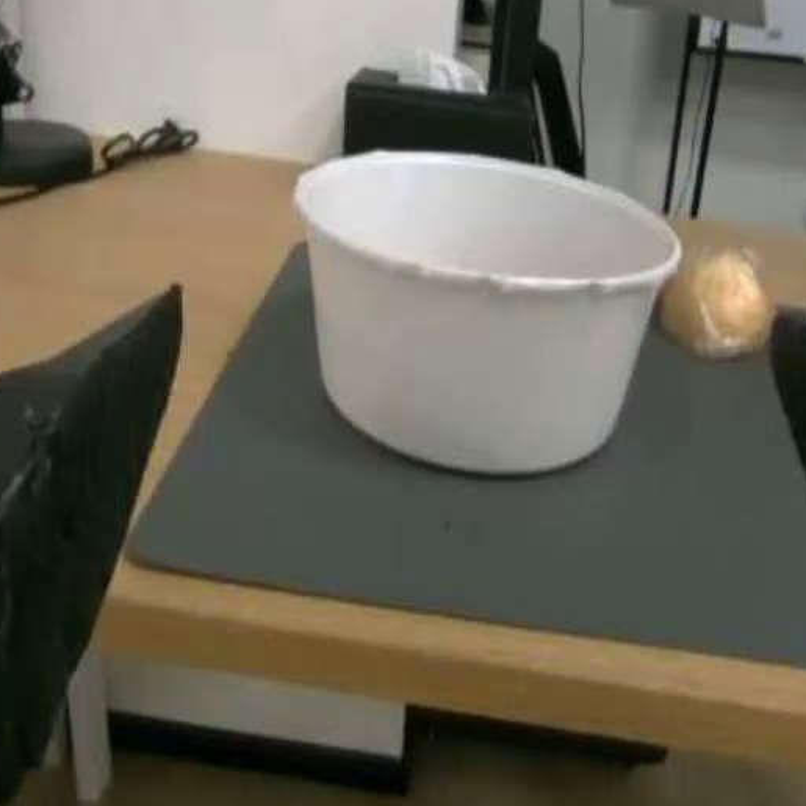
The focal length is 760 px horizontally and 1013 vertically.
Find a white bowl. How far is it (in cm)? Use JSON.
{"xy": [485, 288], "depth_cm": 35.7}
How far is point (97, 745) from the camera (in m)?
1.157
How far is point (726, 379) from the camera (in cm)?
53.6
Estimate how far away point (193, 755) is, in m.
1.221
